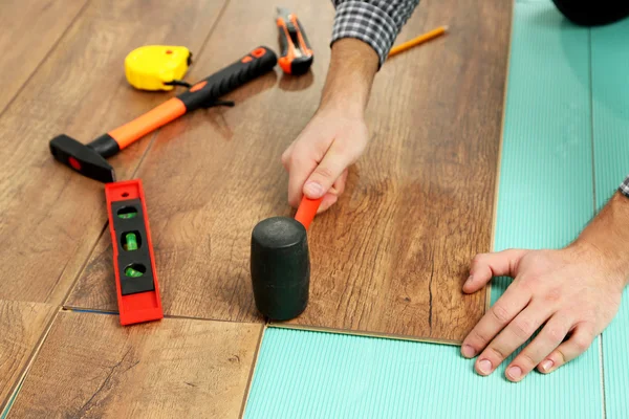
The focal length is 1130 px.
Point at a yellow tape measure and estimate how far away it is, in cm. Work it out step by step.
Position in the image: (156, 66)
Edges: (125, 73), (191, 58)
Apparent span = sqrt((191 - 125)^2 + (73 - 58)^2) = 68 px
Actual span: about 8.6 cm
Distance from the camera = focal length * actual span / apparent span = 1130 * 8.6 / 68 = 142.9 cm
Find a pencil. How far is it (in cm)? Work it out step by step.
Position in the image: (418, 40)
Edges: (389, 53), (447, 27)
Apparent span = sqrt((447 - 389)^2 + (53 - 27)^2) = 64 px
Actual span: about 8.7 cm
Distance from the camera = focal length * actual span / apparent span = 1130 * 8.7 / 64 = 153.6 cm
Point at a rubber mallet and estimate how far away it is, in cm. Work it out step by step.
Position in the image: (282, 263)
Edges: (274, 320), (304, 196)
Apparent span = sqrt((304 - 274)^2 + (320 - 196)^2) = 128 px
Actual span: about 12.1 cm
Distance from the camera = focal length * actual span / apparent span = 1130 * 12.1 / 128 = 106.8 cm
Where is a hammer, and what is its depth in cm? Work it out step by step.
Position in the image: (158, 117)
Edges: (64, 163), (274, 54)
Apparent span = sqrt((274 - 64)^2 + (163 - 54)^2) = 237 px
Actual span: about 28.6 cm
Distance from the camera = focal length * actual span / apparent span = 1130 * 28.6 / 237 = 136.4 cm
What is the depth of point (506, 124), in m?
1.395
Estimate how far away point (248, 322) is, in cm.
114.6
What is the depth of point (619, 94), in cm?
145.6
